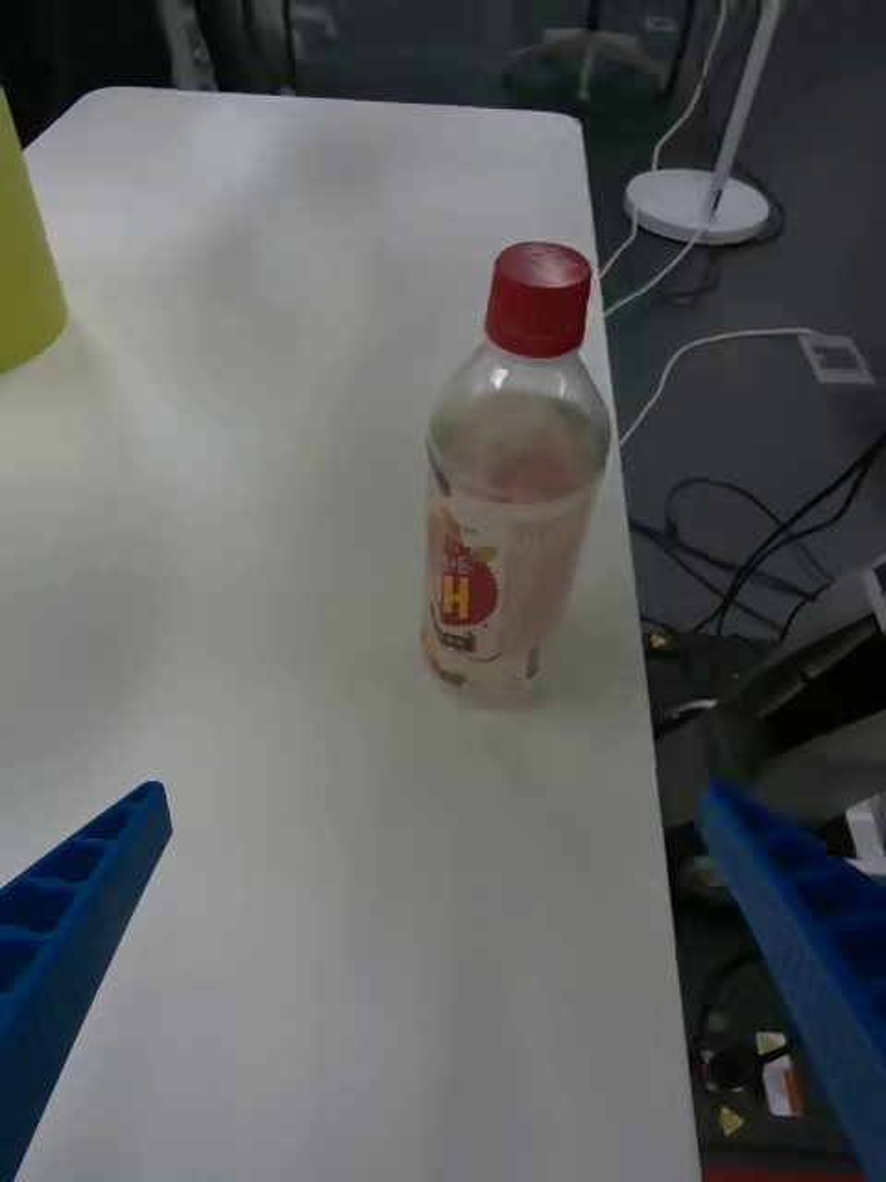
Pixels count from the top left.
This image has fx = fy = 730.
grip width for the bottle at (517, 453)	6.4 cm
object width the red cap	2.9 cm
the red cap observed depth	21.2 cm
